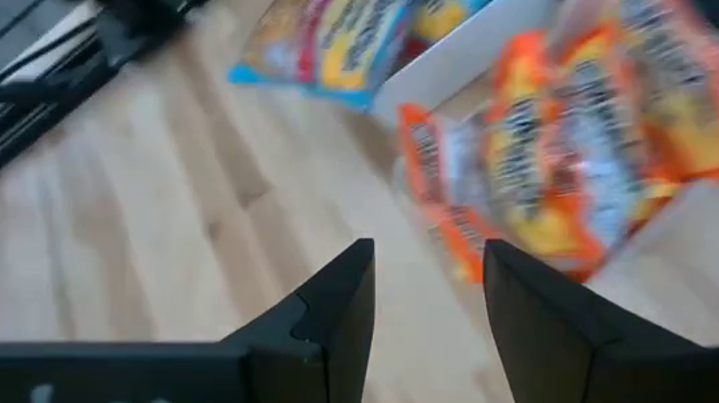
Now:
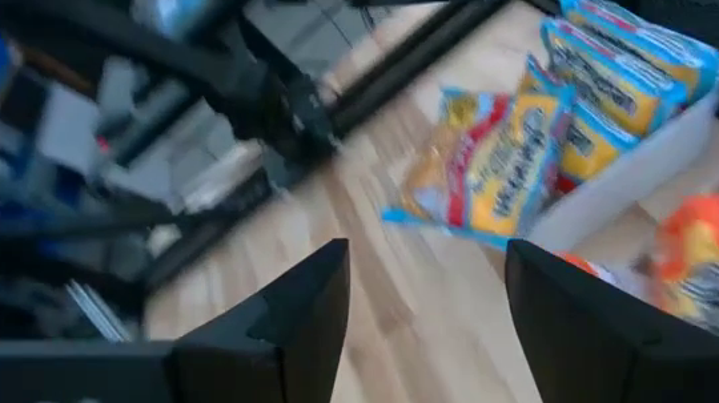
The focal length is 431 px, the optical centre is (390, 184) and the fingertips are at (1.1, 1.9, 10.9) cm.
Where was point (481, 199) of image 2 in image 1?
[332, 54]
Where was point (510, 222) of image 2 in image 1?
[360, 76]
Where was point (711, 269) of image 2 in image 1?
[526, 104]
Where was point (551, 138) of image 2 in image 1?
out of view
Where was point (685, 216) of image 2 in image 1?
[509, 54]
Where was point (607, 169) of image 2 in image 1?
[455, 29]
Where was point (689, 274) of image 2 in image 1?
[510, 114]
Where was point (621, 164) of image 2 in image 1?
[467, 21]
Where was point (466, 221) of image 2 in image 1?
[316, 78]
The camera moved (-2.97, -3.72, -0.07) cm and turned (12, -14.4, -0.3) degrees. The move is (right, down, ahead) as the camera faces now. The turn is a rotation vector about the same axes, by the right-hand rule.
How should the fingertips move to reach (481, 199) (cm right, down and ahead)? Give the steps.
In image 1: (332, 54)
Lens distortion: small
Without the rotation = (332, 54) rotated by (-12, 14.4, 0.3) degrees = (442, 148)
Disparity in y = 148 − 199 = -51 px
Pixels from centre = 148 − 184 = -36 px
Depth = (focal length × move down − pixels from centre × move ahead) / disparity = (431 × (-3.72) − (-36) × (-0.07)) / (-51) = (-1603.32 − 2.52) / (-51) = -1605.84 / (-51) = 31.5 cm
Right of the camera = (x − centre x) × depth / focal length = (481 − 390) × 31.5 / 431 = 6.7 cm
Down from the camera = (y − centre y) × depth / focal length = (199 − 184) × 31.5 / 431 = 1.1 cm
From the fingertips = (right, down, depth) − fingertips = (6.7, 1.1, 31.5) − (1.1, 1.9, 10.9) = (5.6, -0.8, 20.6) cm
Between the fingers? no
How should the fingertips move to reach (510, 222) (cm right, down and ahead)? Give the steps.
In image 1: (360, 76)
Lens distortion: small
Without the rotation = (360, 76) rotated by (-12, 14.4, 0.3) degrees = (469, 168)
Disparity in y = 168 − 222 = -54 px
Pixels from centre = 168 − 184 = -16 px
Depth = (focal length × move down − pixels from centre × move ahead) / disparity = (431 × (-3.72) − (-16) × (-0.07)) / (-54) = (-1603.32 − 1.12) / (-54) = -1604.44 / (-54) = 29.7 cm
Right of the camera = (x − centre x) × depth / focal length = (510 − 390) × 29.7 / 431 = 8.3 cm
Down from the camera = (y − centre y) × depth / focal length = (222 − 184) × 29.7 / 431 = 2.6 cm
From the fingertips = (right, down, depth) − fingertips = (8.3, 2.6, 29.7) − (1.1, 1.9, 10.9) = (7.2, 0.7, 18.8) cm
Between the fingers? no
